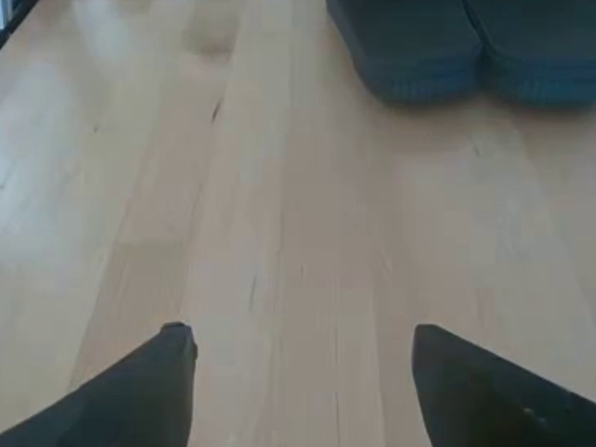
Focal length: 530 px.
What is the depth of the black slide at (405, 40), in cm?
36.0
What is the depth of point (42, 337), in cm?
26.6
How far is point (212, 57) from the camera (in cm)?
43.4
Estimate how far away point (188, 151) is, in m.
0.353
